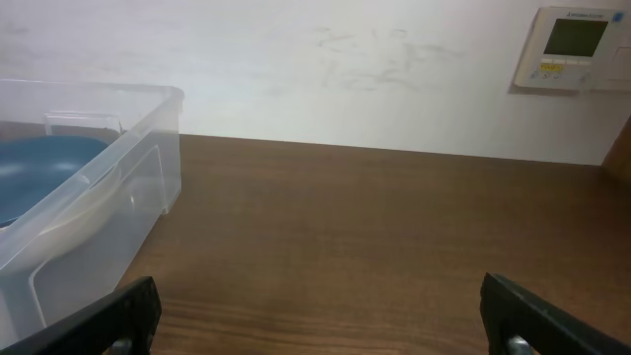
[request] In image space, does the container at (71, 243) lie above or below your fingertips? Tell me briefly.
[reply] The container at (71, 243) appears above the fingertips in the shot.
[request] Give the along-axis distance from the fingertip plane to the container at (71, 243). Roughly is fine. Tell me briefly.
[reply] Approx. 11 cm.
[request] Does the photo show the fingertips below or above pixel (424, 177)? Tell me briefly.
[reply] The fingertips appear below pixel (424, 177) in the photo.
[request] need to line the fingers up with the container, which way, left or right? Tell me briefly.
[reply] Left for the container.
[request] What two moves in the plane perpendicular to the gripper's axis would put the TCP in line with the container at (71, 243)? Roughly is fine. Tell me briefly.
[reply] Move 17 cm to the left and 6 cm down.
